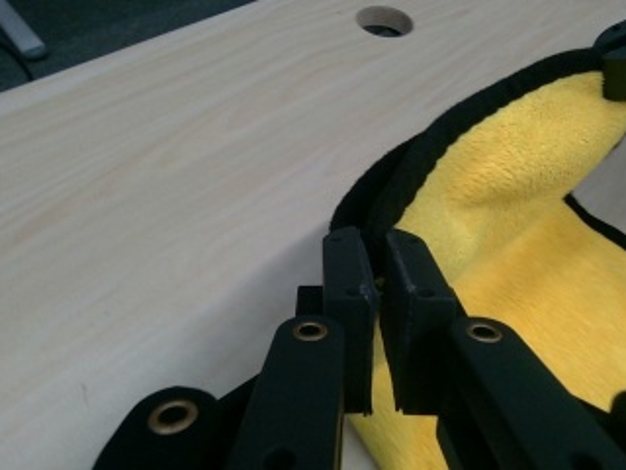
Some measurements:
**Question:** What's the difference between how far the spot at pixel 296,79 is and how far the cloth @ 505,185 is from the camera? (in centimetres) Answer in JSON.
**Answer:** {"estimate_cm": 14.5}

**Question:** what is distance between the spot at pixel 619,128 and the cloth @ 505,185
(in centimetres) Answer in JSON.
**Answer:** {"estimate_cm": 6.9}

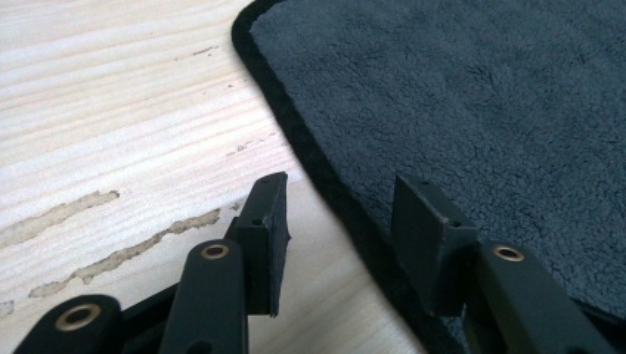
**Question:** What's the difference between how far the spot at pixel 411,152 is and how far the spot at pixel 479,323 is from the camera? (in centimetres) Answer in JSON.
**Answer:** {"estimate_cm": 6.8}

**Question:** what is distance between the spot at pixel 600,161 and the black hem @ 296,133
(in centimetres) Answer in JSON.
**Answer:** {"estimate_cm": 13.2}

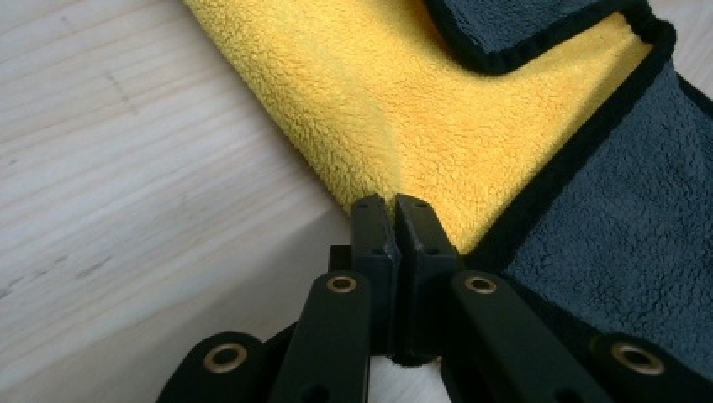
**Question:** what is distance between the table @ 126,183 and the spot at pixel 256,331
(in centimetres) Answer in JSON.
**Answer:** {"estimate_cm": 5.8}

